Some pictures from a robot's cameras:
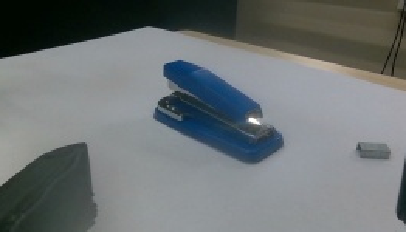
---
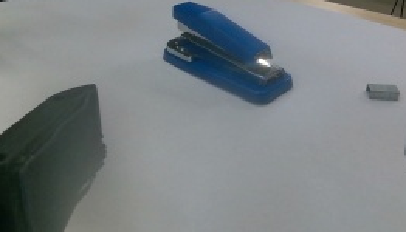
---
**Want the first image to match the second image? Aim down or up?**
down

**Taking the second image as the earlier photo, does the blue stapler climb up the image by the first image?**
no

